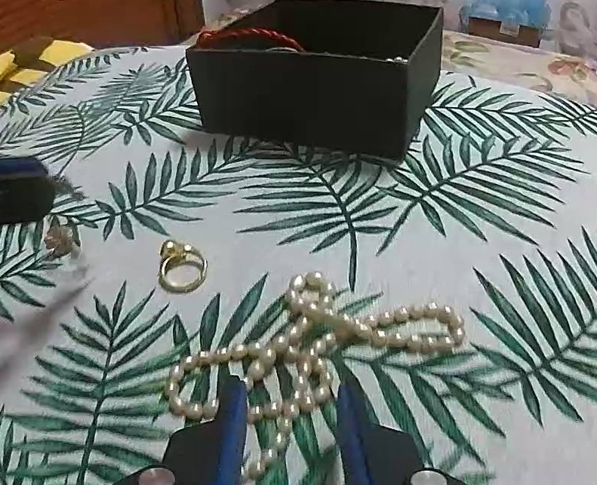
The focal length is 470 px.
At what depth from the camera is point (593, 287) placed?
0.17 meters

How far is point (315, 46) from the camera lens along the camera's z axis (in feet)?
1.10

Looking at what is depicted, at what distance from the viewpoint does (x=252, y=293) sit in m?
0.18

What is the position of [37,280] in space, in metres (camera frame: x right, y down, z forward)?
(-0.126, 0.016, 0.199)

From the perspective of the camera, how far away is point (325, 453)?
131 millimetres

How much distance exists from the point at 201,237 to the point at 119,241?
4.2 centimetres

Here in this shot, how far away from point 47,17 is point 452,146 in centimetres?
106.3

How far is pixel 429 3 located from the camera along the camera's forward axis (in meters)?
1.85

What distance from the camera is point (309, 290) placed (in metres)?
0.18

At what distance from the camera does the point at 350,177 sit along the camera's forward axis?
23.4 centimetres

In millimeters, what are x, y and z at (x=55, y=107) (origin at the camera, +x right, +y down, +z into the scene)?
(-215, -124, 363)

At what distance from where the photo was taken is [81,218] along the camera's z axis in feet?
0.76

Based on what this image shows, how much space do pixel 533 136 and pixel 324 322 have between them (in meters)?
0.19

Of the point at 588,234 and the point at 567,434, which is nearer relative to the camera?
the point at 567,434

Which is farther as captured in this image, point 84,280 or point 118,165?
point 118,165

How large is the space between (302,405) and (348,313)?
0.04 meters

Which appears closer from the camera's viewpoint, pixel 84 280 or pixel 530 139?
pixel 84 280
